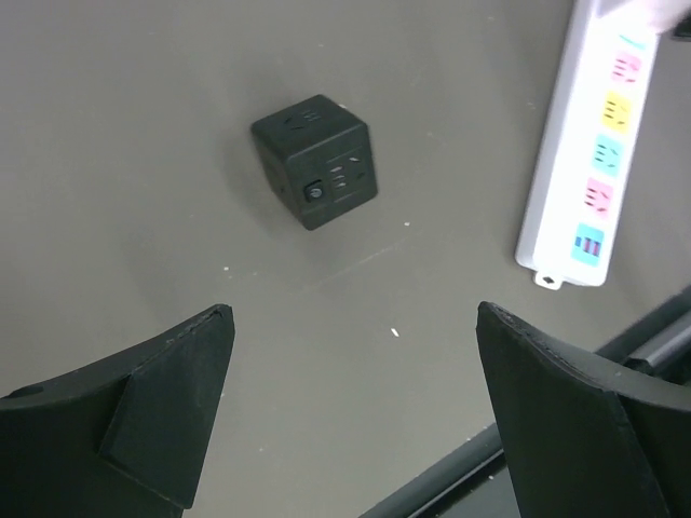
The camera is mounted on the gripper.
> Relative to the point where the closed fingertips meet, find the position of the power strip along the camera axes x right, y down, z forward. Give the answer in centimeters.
[23.0, -19.9, 22.5]
